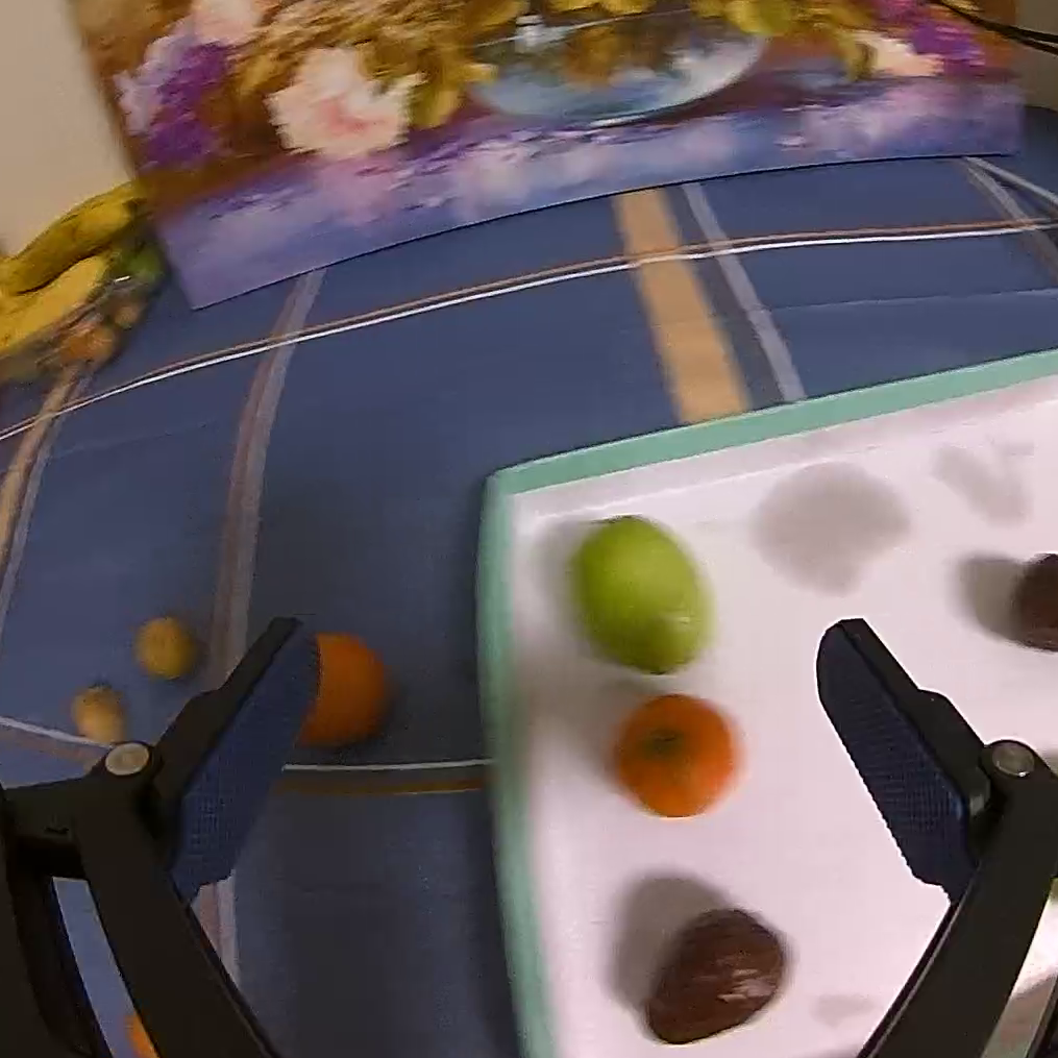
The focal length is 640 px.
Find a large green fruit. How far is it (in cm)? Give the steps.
Position in the image: (639, 594)
Opposite edges: (601, 522), (675, 670)
Size in the image = √((675 - 601)² + (670 - 522)²) = 165 px
True size ≈ 4.9 cm
Distance = focal length × true size / size in the image = 640 × 4.9 / 165 = 19.0 cm
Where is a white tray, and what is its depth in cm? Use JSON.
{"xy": [900, 510], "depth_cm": 21.0}
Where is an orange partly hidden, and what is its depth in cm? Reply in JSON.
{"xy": [673, 754], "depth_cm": 15.1}
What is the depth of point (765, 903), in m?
0.145
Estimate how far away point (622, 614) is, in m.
0.177
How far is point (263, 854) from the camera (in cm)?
17.6
